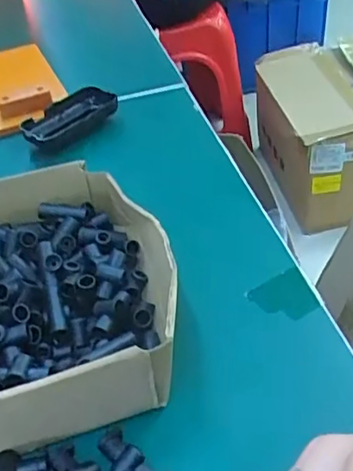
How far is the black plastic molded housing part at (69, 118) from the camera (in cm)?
65.8
